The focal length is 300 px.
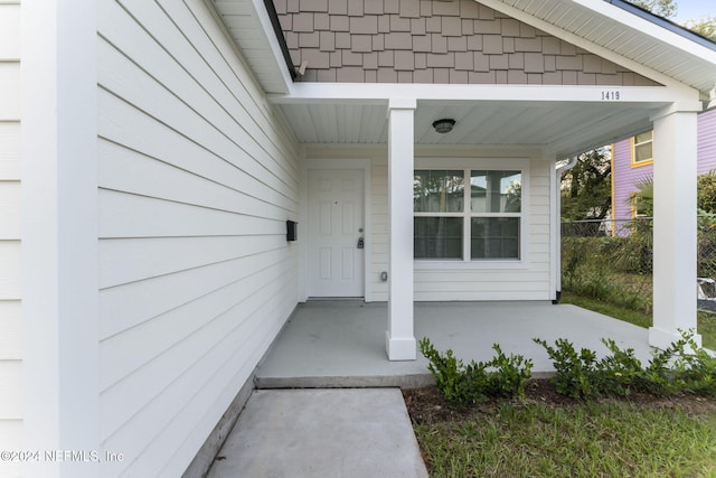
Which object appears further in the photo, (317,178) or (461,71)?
(317,178)

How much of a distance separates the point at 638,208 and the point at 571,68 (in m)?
4.98

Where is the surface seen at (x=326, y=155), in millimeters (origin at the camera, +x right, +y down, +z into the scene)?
(-444, -1169, 4188)

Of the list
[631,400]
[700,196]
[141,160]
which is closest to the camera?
[141,160]

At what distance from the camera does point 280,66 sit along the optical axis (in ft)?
6.83

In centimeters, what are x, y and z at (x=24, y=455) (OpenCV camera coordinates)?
(-84, 54, 76)

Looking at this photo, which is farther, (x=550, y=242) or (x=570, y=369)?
(x=550, y=242)

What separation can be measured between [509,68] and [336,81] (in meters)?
1.43

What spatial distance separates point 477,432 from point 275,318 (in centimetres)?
186

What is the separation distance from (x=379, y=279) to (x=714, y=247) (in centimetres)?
458

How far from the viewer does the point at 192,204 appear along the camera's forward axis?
135 cm

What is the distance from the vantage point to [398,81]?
241 centimetres

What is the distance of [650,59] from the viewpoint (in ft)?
8.06

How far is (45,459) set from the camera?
2.47ft

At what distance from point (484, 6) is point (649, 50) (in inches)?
52.3

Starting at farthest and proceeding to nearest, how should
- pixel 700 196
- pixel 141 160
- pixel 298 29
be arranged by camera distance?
pixel 700 196 → pixel 298 29 → pixel 141 160

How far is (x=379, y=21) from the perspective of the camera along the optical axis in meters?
2.41

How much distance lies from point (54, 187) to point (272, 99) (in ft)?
6.53

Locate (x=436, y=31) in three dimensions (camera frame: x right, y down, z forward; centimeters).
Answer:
(64, -167, 242)

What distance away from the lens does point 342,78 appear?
2422 mm

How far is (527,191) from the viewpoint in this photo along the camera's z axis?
4.25 meters

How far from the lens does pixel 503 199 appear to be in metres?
4.29

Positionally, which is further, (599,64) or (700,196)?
(700,196)
